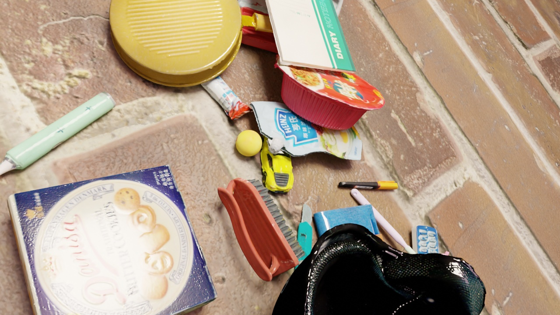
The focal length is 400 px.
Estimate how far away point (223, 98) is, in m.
0.624
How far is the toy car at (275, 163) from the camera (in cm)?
62.9
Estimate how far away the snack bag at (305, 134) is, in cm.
65.8
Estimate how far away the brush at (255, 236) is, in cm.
55.2
